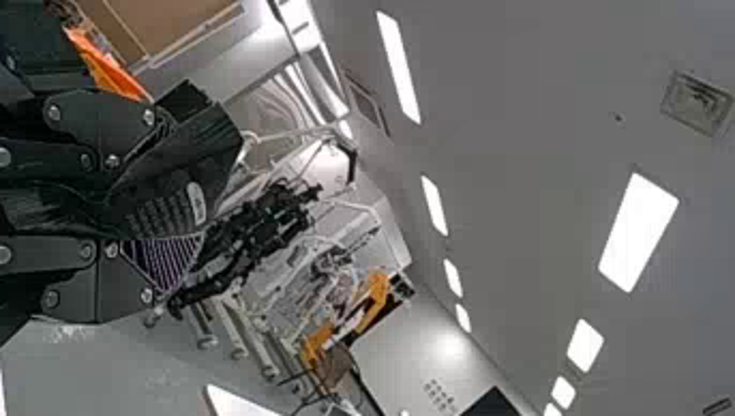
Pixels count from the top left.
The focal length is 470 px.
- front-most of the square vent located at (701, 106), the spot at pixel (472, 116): square vent located at (701, 106)
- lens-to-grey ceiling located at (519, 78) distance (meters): 3.04
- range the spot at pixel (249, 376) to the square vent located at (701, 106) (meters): 3.51
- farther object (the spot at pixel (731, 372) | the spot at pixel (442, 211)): spot at pixel (442, 211)
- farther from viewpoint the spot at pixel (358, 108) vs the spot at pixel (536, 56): spot at pixel (358, 108)
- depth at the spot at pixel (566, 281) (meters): 4.27
